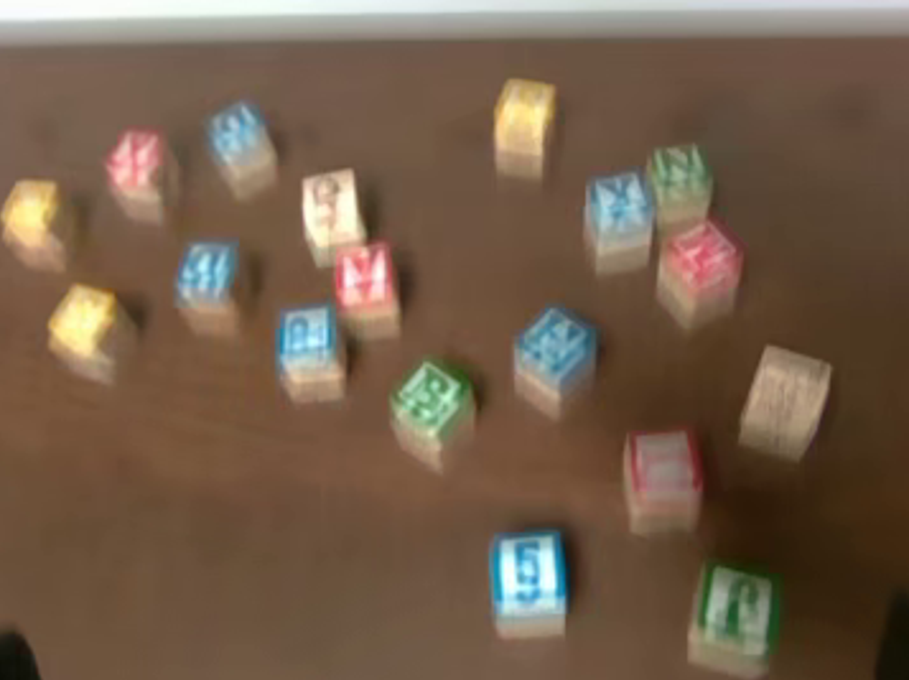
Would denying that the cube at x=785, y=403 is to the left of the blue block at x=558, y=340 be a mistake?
no
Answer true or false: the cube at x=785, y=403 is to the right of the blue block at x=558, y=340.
true
